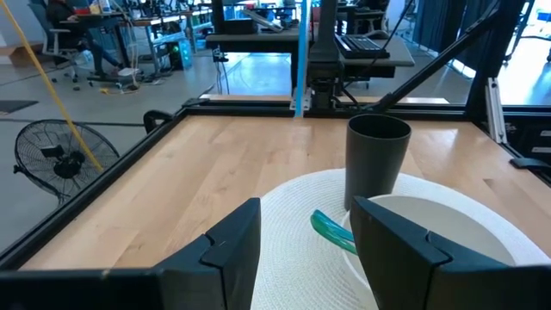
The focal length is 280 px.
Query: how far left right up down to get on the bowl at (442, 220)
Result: Correction is 172 millimetres right and 114 millimetres down.
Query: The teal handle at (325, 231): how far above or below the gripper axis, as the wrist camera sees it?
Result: Just 92 millimetres down.
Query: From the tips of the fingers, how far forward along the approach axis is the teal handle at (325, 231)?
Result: About 116 millimetres, forward only.
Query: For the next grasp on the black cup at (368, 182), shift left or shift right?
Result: Looks like right.
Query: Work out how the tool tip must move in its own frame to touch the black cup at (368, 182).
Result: Move the gripper 101 millimetres right, 92 millimetres down and 220 millimetres forward.
